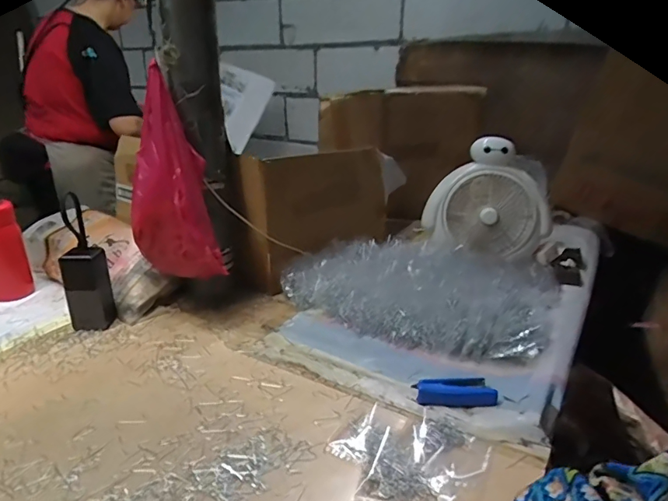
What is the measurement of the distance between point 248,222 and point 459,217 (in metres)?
0.491

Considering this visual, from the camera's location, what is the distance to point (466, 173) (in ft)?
3.096

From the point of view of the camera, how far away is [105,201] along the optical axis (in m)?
1.372

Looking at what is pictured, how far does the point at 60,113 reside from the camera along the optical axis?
4.145 ft

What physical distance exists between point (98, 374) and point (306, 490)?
0.345 m

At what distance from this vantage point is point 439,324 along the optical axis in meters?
0.696

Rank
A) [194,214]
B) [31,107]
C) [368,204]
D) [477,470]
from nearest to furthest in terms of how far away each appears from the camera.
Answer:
[477,470] → [194,214] → [368,204] → [31,107]

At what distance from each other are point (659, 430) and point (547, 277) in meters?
0.302

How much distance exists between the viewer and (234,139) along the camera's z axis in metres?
1.863

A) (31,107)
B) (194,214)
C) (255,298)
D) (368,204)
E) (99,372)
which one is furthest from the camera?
(31,107)

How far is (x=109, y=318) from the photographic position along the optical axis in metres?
0.726

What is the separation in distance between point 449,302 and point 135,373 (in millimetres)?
473

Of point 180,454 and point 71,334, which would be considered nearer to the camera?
point 180,454

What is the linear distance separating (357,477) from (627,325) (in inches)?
44.00

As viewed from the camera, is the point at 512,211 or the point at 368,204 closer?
the point at 512,211

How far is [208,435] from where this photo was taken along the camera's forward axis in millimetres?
518

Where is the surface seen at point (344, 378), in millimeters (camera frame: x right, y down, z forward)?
(15, 175, 616)

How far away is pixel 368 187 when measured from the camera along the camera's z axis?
3.441 ft

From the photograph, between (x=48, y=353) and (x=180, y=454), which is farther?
(x=48, y=353)

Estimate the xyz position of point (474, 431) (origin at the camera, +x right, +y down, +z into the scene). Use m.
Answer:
(0.163, 0.209, 0.521)

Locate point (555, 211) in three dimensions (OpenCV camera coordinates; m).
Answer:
(0.609, -0.108, 1.236)

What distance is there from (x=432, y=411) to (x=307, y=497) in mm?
189

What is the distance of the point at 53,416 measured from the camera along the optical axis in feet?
1.774
